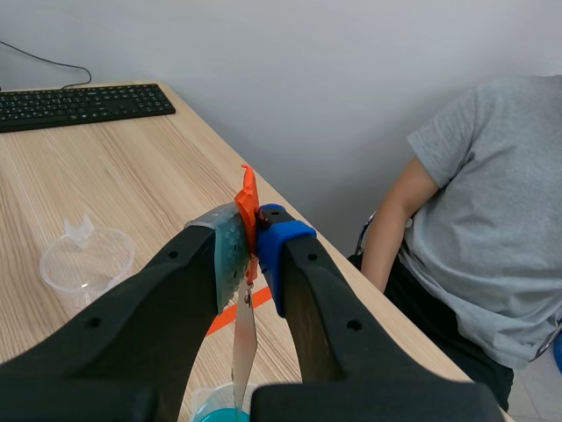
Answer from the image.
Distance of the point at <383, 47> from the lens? About 81.3 cm.
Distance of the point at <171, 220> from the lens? About 56.3 cm.
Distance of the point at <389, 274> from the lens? About 82.3 cm.
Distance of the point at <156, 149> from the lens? About 68.3 cm.
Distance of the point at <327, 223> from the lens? About 118.7 cm.
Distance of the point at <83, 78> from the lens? About 88.2 cm.
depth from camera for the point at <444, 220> Approximately 75.2 cm.
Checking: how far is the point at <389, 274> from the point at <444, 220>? About 18.1 cm apart.
